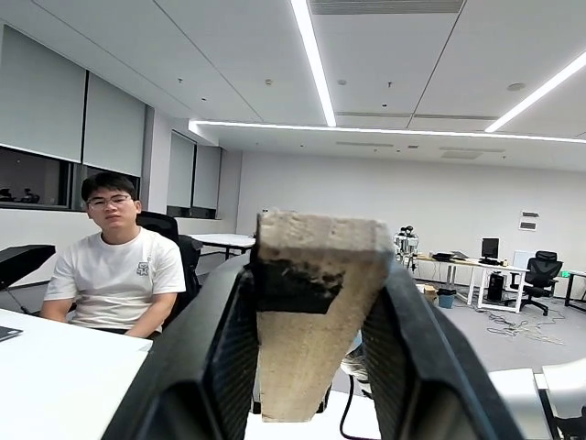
the point at (287, 332) distance from the block at (311, 366):
27 millimeters
further back: the block at (311, 366) or the point at (22, 347):
The point at (22, 347)
nearest pick (the point at (69, 271), the point at (6, 323)):
The point at (6, 323)
camera depth of the point at (287, 332):
83 millimeters
the point at (156, 240) depth (from camera):
1306 millimeters
estimated depth of the point at (301, 268):
64 millimeters
the point at (253, 355) depth estimate:
76 millimeters
